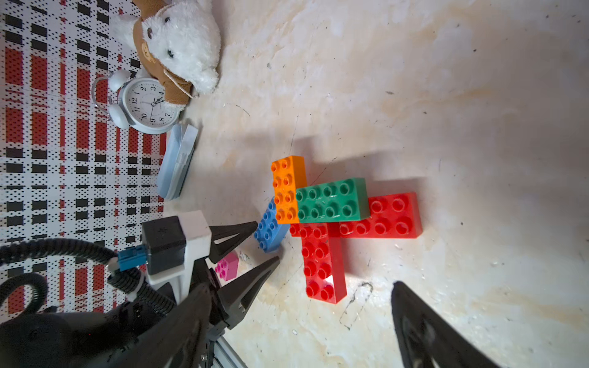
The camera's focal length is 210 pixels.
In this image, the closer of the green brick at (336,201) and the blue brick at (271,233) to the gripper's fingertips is the green brick.
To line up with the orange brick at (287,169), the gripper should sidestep left.
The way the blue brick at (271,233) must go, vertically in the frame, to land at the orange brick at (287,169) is up.
